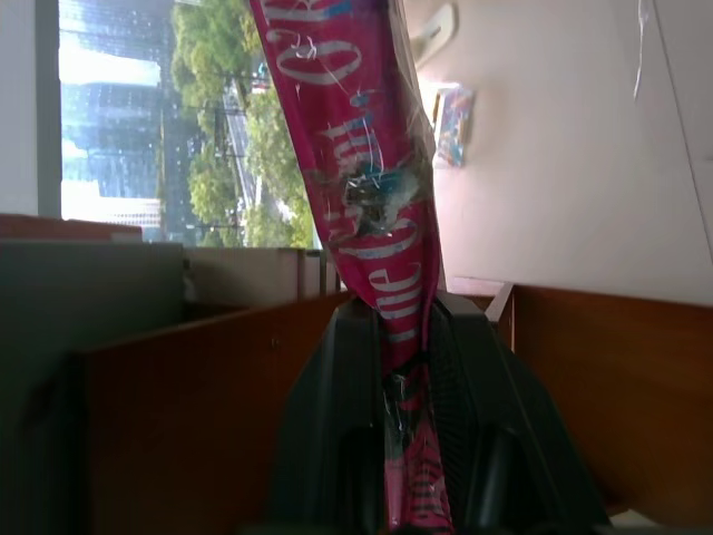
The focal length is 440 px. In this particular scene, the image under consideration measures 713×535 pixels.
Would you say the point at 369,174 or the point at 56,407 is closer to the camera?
the point at 369,174

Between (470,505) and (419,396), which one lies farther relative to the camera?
(419,396)

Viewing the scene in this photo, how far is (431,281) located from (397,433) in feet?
0.118

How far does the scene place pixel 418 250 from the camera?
0.084 m

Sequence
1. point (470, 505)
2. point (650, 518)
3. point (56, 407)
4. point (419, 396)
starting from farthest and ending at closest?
point (650, 518), point (56, 407), point (419, 396), point (470, 505)

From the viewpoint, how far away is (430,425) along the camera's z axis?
0.322 ft

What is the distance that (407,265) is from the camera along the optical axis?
8.4cm

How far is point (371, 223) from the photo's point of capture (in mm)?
80

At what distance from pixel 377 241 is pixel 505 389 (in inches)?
1.32

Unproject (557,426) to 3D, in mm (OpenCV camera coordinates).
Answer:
(29, 23, 64)

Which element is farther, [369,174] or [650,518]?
[650,518]

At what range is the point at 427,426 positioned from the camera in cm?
9.8

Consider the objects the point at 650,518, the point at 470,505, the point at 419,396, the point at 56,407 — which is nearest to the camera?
the point at 470,505

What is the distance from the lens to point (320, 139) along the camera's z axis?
76mm

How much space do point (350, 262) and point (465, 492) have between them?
43mm

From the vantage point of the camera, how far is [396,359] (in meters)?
0.090

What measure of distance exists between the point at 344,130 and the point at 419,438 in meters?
0.068

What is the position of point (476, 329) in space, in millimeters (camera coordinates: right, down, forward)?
(21, 11, 77)

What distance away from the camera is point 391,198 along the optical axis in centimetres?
7.9

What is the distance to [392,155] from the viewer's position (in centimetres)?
7.7

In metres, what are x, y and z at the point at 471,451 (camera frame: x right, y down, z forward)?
(0.017, 0.027, 0.064)

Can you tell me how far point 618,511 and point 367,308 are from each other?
36.6cm
